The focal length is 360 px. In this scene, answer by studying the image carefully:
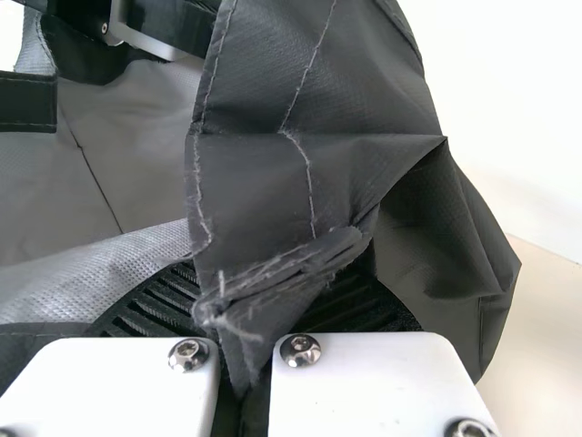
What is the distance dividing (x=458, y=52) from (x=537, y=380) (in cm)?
29.8

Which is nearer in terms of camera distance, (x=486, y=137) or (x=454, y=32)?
(x=454, y=32)

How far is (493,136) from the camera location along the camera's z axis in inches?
13.38

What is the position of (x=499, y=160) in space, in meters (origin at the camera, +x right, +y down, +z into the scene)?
(0.208, -0.057, 0.355)

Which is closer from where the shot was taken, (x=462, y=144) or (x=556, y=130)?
(x=556, y=130)

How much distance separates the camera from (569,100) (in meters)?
0.269

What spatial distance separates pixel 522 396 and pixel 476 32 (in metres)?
0.313

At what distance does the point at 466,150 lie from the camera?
378 millimetres

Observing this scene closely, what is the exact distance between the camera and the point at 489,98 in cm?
31.6

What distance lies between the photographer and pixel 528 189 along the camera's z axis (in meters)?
0.352

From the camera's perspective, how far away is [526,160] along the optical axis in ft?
1.089

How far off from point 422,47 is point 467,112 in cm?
7.6

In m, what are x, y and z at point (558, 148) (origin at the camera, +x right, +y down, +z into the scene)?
(0.227, -0.059, 0.300)

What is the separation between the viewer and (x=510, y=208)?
388 millimetres

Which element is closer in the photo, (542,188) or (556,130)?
(556,130)

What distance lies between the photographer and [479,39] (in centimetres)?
28.6

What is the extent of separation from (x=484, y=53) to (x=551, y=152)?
0.344 feet

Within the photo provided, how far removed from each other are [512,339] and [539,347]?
0.022m

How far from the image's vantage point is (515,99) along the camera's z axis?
11.78 inches

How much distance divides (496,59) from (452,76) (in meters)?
0.045

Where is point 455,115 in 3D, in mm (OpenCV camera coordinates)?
(164, -103, 356)
